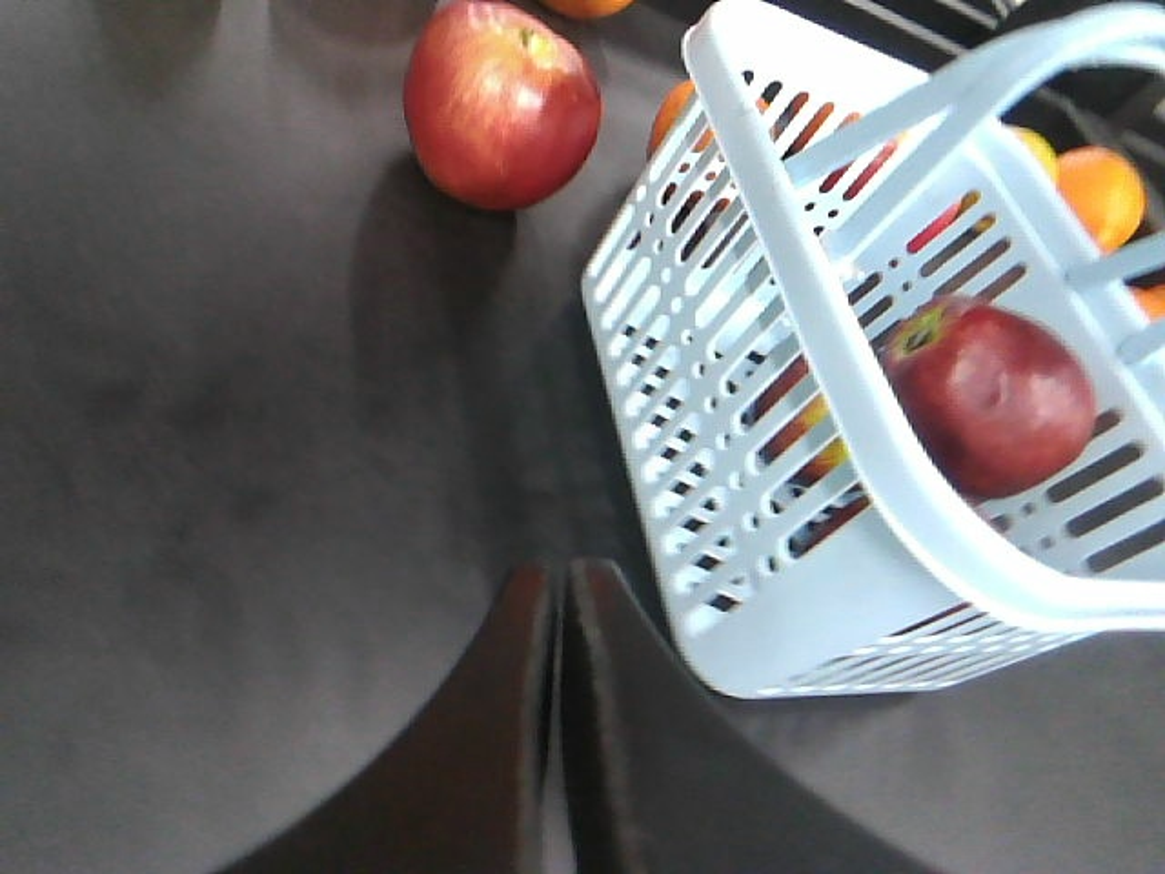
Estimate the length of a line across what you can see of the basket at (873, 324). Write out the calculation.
Real size ~ 27.5 cm
Edge pixels: (873, 51), (873, 691)
Apparent size = 691 - 51 = 640 px
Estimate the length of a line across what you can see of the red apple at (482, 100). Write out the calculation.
Real size ~ 9.4 cm
Edge pixels: (410, 60), (585, 158)
Apparent size = sqrt((585 - 410)**2 + (158 - 60)**2) = 201 px
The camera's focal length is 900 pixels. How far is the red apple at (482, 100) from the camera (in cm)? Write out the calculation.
Depth = focal length * real size / apparent size = 900 * 9.4 / 201 = 42.1 cm
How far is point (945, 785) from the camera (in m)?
0.374
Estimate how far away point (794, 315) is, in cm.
28.0
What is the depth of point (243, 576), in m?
0.286
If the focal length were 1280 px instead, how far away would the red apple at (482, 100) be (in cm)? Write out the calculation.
Depth = focal length * real size / apparent size = 1280 * 9.4 / 201 = 59.9 cm
